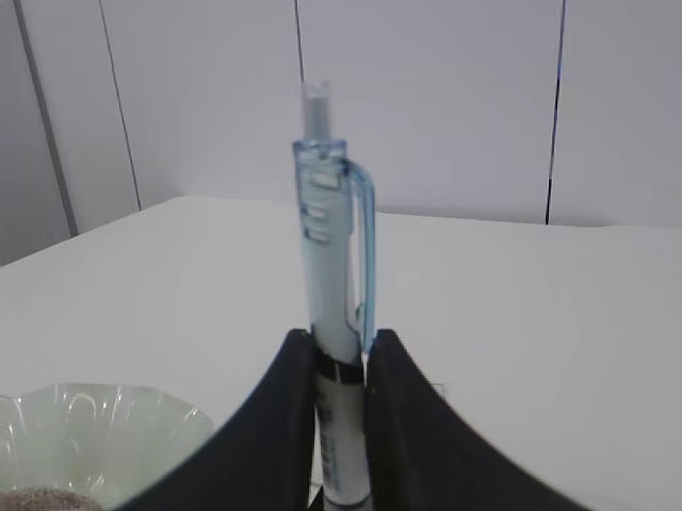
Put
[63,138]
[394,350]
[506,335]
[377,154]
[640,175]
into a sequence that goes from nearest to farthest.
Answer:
[394,350] → [506,335] → [640,175] → [377,154] → [63,138]

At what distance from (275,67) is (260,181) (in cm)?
21.0

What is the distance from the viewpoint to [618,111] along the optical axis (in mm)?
706

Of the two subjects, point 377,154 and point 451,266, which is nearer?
point 451,266

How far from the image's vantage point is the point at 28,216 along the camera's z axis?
3.655ft

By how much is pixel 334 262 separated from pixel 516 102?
2.349 feet

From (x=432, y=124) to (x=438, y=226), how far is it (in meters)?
0.159

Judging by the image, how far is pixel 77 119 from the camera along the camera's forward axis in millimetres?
1099

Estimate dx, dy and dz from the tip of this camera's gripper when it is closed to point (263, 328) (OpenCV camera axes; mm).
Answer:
(-80, 70, 413)

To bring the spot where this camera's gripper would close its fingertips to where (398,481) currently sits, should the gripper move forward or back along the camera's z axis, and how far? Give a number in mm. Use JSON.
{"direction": "back", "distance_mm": 48}

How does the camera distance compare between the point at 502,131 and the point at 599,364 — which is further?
the point at 502,131

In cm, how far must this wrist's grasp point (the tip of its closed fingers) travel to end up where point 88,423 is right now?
30.1

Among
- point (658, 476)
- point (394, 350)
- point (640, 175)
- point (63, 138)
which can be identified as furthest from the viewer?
point (63, 138)

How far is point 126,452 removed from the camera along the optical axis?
1.115ft

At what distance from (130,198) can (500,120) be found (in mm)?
777

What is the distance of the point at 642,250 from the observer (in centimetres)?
66.1

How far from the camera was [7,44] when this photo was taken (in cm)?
103.9

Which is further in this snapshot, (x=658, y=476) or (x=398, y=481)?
(x=658, y=476)

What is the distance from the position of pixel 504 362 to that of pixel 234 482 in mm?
426

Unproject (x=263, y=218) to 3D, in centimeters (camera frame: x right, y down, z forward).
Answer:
(-13.4, -2.8, 88.0)

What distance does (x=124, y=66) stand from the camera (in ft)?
3.278

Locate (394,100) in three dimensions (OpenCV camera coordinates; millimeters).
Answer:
(81, -211, 818)

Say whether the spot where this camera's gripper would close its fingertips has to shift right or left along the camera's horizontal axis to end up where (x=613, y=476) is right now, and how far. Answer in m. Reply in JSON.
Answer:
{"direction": "right", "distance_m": 0.171}

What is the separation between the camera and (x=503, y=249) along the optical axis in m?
0.694

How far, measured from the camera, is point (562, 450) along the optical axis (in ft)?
1.164

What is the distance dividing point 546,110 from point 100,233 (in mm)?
716

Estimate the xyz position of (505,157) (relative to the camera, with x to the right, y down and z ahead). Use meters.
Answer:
(0.243, -0.117, 0.784)
